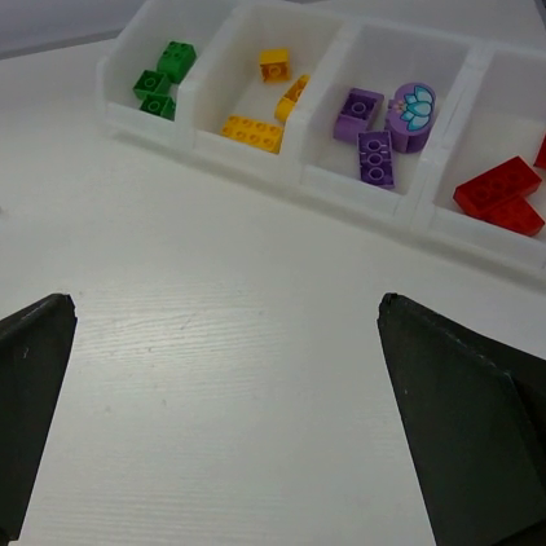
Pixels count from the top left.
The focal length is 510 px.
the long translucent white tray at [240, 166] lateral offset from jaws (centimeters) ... right by 1.4
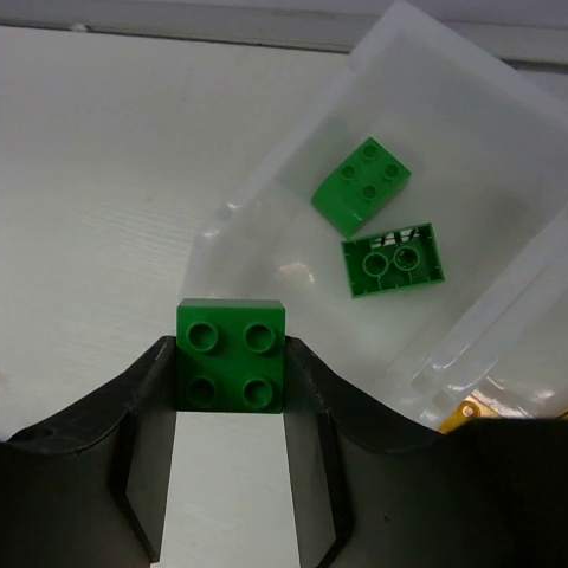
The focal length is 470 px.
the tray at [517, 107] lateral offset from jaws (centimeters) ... right by 12.0
